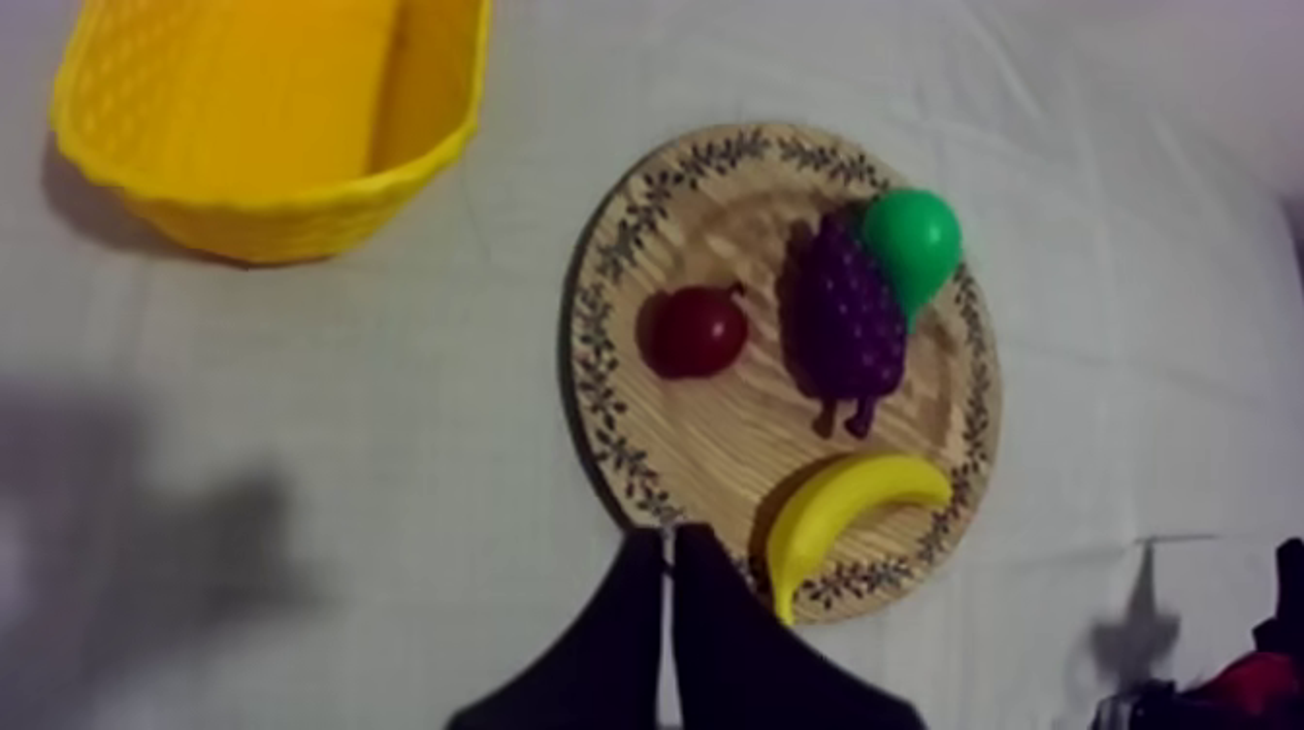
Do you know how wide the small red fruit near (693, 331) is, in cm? approx. 5.5 centimetres
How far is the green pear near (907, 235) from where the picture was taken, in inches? approx. 17.5 inches
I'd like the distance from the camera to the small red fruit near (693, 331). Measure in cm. approx. 39.6 centimetres
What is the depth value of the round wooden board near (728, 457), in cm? approx. 43.6 centimetres
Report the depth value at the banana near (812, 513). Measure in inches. approx. 16.1 inches
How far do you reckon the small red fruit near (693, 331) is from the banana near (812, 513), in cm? approx. 12.2 centimetres
